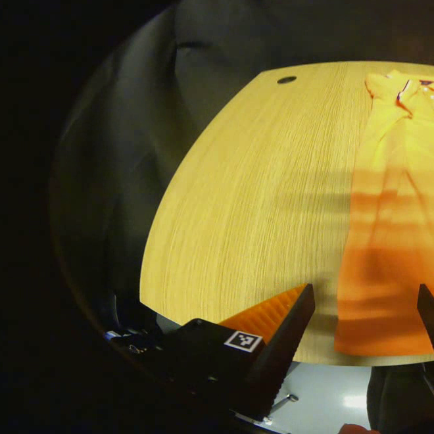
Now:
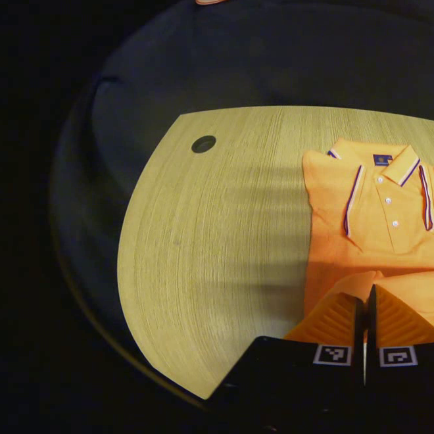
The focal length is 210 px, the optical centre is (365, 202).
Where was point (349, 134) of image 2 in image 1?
[400, 73]
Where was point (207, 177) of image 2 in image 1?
[291, 90]
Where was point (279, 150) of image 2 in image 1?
[346, 80]
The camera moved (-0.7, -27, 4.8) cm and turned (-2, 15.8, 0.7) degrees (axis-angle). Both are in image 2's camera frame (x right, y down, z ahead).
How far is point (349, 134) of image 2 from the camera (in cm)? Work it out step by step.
In image 1: (400, 73)
Lens distortion: too large to triangulate
Depth by eye ~ 43.9 cm
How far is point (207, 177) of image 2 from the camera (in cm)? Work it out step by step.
In image 1: (291, 90)
Lens distortion: too large to triangulate
Depth by eye ~ 30.0 cm
